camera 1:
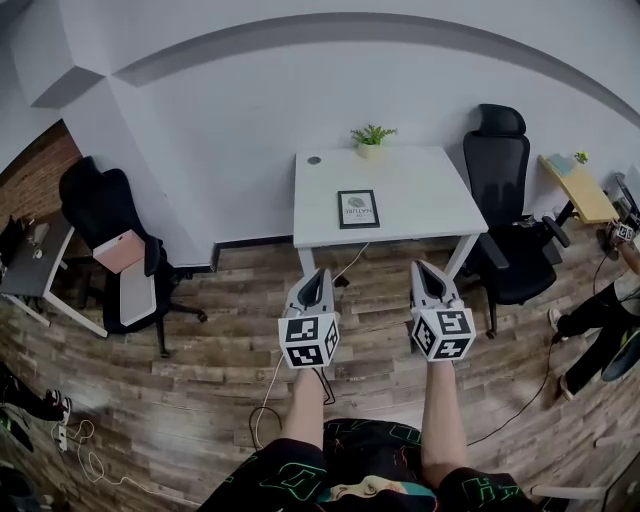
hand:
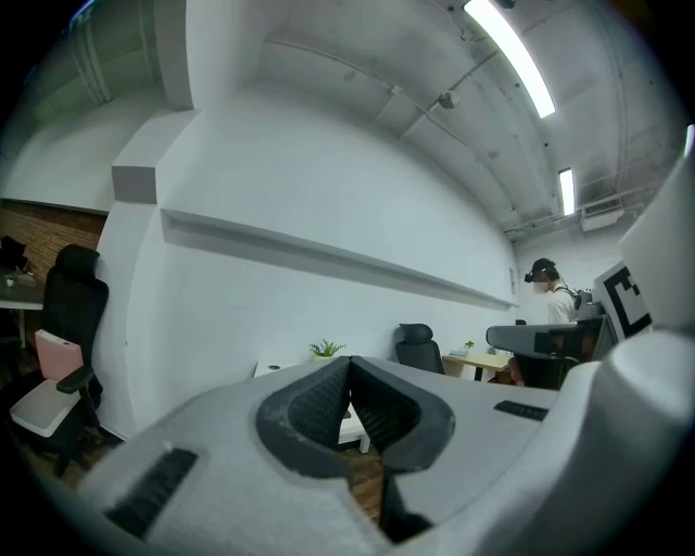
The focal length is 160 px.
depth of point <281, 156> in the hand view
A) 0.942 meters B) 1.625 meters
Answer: A) 0.942 meters
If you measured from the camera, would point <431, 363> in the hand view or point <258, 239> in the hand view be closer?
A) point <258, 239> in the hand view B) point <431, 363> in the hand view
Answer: A) point <258, 239> in the hand view
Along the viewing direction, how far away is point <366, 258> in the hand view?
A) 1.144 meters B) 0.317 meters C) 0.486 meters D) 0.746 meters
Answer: A) 1.144 meters
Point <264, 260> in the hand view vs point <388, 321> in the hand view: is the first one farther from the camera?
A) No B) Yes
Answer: A) No
